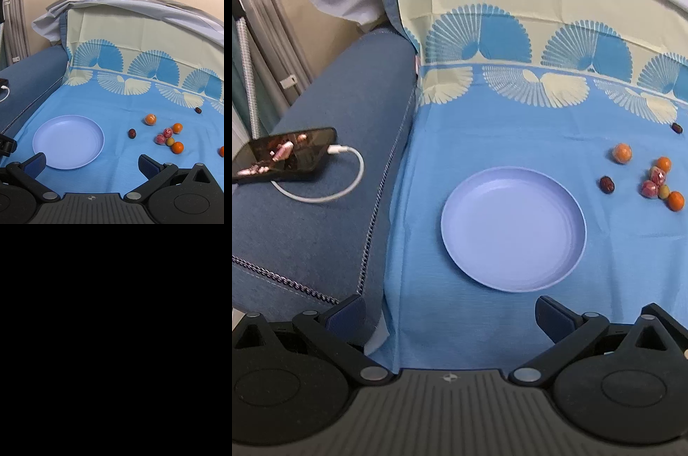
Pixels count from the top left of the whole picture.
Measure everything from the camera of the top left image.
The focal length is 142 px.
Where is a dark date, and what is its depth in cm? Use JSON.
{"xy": [132, 133], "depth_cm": 42.1}
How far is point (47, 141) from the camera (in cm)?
41.0
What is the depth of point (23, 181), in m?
0.07
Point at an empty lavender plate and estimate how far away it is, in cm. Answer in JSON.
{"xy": [42, 144], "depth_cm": 39.9}
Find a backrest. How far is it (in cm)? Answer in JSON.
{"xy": [131, 38], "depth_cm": 58.9}
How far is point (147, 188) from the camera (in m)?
0.06
